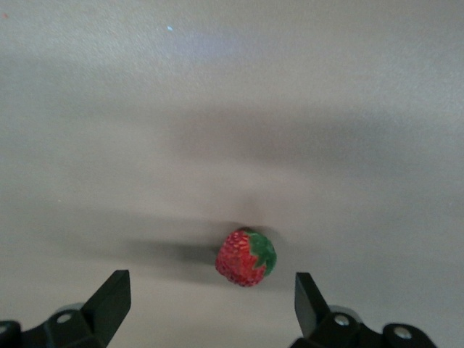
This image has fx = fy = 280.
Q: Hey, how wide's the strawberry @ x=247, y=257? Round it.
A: 3 cm
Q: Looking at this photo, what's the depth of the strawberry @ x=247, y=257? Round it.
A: 16 cm
